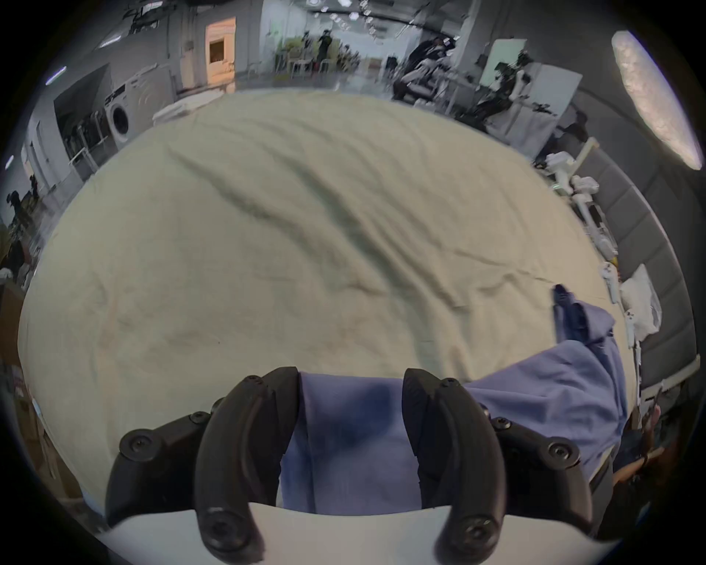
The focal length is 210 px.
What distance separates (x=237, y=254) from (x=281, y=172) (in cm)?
12.6

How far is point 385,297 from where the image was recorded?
158mm

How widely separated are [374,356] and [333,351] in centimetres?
2.8

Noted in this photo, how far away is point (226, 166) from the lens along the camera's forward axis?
21.5 centimetres

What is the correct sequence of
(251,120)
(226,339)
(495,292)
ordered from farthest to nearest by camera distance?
1. (251,120)
2. (495,292)
3. (226,339)

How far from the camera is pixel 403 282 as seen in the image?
0.549 feet

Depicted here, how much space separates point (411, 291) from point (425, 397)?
0.313ft

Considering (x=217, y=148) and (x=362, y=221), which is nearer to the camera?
(x=362, y=221)

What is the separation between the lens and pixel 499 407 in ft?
0.413

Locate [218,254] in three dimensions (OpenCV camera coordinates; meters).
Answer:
(-0.114, -0.024, 0.153)

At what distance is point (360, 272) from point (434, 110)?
3523 millimetres

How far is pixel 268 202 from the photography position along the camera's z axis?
0.189 meters

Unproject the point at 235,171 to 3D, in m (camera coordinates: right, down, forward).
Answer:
(-0.149, -0.140, 0.211)

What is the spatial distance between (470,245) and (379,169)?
153mm

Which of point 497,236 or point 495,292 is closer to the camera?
point 495,292

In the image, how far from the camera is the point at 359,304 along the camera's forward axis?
0.152 metres

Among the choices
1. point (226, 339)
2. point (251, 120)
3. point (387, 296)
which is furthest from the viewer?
point (251, 120)

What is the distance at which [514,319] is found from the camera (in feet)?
0.559

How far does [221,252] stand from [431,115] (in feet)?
2.629

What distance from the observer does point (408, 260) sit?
179mm

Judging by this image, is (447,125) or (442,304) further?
(447,125)

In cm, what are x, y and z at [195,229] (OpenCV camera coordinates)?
(-15.4, -5.3, 16.2)

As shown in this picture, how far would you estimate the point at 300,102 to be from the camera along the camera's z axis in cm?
40.4
